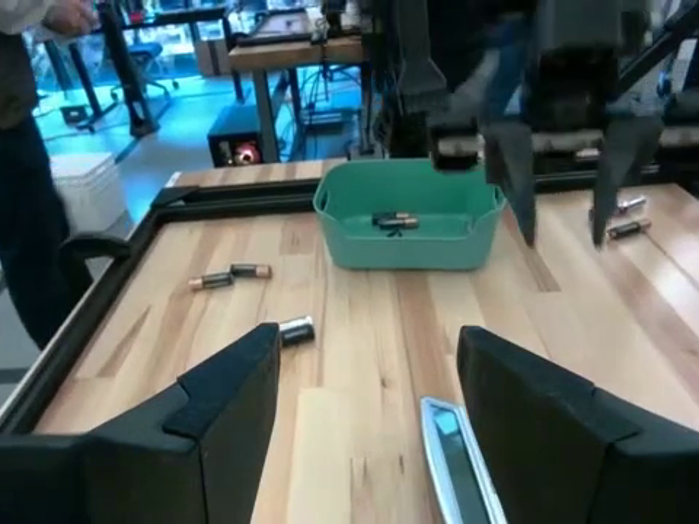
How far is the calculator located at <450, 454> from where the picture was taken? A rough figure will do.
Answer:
30cm
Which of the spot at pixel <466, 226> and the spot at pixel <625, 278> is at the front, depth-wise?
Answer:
the spot at pixel <625, 278>
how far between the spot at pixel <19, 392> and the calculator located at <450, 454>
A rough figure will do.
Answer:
37cm
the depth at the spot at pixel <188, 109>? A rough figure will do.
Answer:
421cm
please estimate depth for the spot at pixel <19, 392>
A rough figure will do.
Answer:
40cm
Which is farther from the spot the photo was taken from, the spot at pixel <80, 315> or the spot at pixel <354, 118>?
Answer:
the spot at pixel <354, 118>
